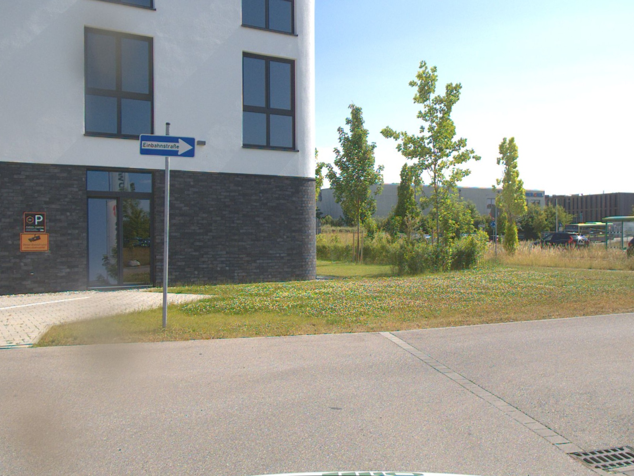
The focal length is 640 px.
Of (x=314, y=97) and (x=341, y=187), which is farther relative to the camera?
(x=341, y=187)

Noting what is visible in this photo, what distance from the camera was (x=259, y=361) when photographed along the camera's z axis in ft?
24.4

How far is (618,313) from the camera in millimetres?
10584

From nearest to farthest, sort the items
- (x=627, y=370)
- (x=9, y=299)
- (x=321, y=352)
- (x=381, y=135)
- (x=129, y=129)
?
(x=627, y=370)
(x=321, y=352)
(x=9, y=299)
(x=129, y=129)
(x=381, y=135)

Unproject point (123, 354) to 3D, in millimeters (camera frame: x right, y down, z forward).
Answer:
(-2367, 1353, 7910)

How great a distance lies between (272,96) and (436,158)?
6.34 meters

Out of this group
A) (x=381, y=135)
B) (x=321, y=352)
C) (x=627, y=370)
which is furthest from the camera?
(x=381, y=135)

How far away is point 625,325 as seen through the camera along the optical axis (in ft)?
31.1

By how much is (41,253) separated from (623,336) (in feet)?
41.0

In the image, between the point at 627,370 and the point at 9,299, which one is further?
the point at 9,299

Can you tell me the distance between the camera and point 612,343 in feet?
26.8

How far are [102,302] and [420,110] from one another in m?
12.7

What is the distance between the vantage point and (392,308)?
37.3ft

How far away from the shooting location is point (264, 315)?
11085 millimetres

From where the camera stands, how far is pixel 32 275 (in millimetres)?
15051

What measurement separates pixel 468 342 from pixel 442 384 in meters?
2.37

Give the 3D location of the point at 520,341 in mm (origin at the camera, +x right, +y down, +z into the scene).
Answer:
(2764, 1340, 8588)

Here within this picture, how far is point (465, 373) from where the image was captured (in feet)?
22.7

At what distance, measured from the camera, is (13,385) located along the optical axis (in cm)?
622

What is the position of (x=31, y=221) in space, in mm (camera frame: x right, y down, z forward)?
(-6609, -365, 15045)

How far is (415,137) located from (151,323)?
1385 cm

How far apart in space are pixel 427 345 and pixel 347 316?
7.99 ft

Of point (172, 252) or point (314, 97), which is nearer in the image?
point (172, 252)
